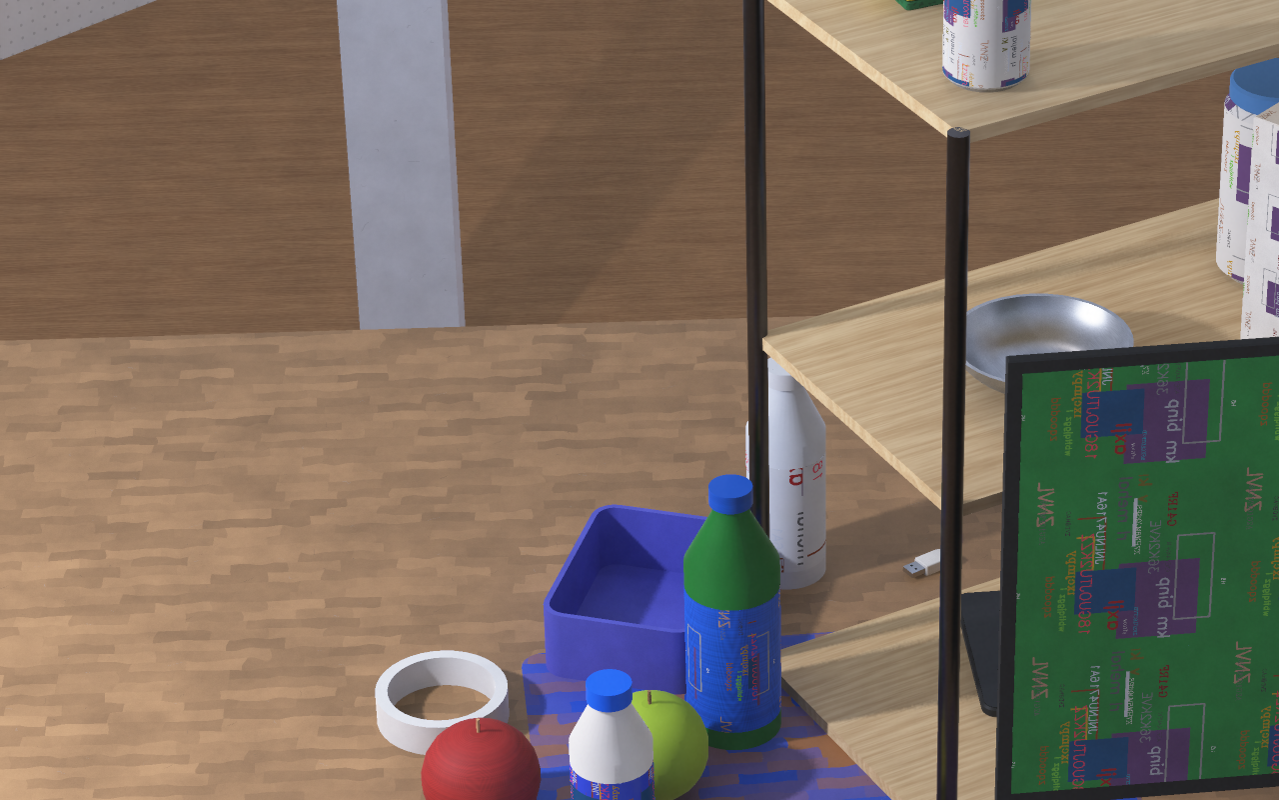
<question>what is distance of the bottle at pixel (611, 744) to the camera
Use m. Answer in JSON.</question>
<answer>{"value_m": 2.61}</answer>
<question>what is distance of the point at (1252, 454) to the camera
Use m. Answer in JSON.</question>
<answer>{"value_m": 2.45}</answer>
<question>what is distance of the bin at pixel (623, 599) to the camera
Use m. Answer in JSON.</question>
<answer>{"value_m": 2.96}</answer>
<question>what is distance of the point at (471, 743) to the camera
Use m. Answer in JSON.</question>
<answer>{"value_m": 2.69}</answer>
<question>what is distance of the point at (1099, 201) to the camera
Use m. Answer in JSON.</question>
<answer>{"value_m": 4.75}</answer>
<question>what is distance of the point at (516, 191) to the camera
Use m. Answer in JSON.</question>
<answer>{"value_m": 4.80}</answer>
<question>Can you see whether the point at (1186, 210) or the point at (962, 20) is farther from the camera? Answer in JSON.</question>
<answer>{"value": "point at (1186, 210)"}</answer>
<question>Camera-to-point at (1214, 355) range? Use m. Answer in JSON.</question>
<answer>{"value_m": 2.42}</answer>
